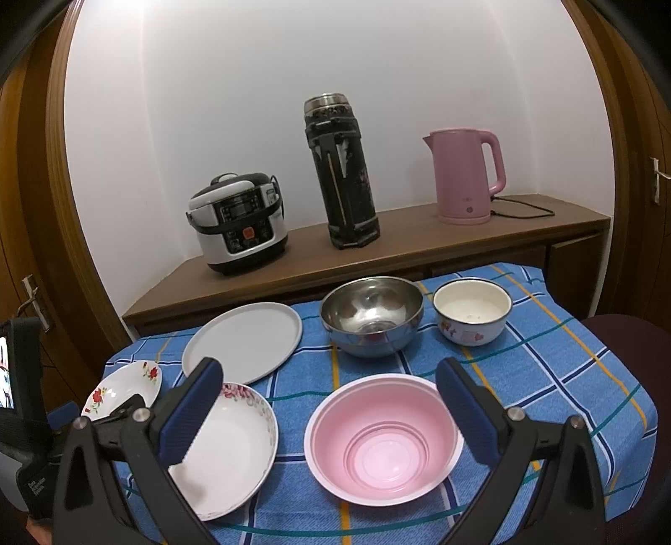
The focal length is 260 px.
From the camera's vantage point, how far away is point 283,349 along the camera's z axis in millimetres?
354

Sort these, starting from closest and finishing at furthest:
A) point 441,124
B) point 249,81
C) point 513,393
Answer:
point 513,393 → point 249,81 → point 441,124

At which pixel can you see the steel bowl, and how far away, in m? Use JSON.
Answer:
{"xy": [371, 316], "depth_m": 0.350}

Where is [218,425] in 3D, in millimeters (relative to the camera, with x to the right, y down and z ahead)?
(-123, 156, 240)

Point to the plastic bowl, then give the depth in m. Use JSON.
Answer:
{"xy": [384, 436], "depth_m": 0.201}

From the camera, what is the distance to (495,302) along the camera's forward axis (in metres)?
0.29

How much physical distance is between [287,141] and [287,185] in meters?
0.14

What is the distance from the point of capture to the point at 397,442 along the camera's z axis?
0.630ft

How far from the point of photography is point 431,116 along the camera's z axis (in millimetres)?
669

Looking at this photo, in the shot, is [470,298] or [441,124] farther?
[441,124]

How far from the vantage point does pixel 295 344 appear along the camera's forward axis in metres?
0.34

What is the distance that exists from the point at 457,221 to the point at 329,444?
0.55m

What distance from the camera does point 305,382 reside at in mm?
284

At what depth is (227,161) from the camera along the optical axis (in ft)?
2.40

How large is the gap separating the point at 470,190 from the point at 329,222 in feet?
1.12

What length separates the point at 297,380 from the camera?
291 millimetres

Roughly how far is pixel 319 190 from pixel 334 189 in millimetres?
336

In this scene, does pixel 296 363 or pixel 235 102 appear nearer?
pixel 296 363

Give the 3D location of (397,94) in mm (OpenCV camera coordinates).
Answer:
(230, -626, 643)

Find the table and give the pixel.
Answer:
(545, 377)
